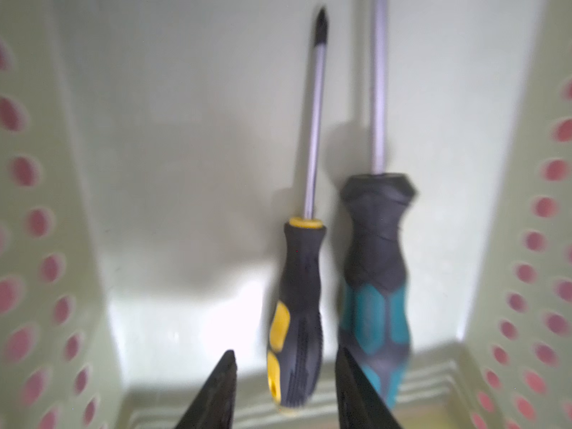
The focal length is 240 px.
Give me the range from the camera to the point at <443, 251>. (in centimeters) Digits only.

12.8

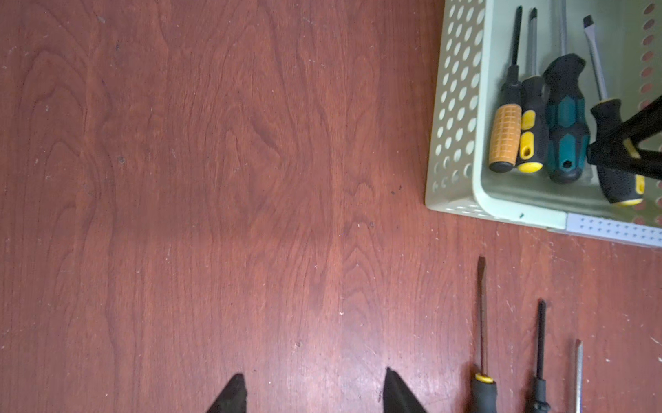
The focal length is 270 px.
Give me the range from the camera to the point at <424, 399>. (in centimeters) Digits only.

23.8

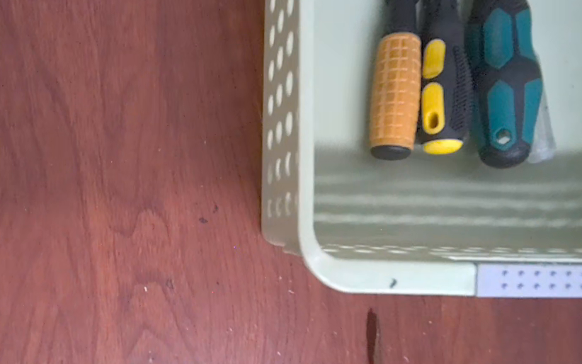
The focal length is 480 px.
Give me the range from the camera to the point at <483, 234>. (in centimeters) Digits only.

28.2

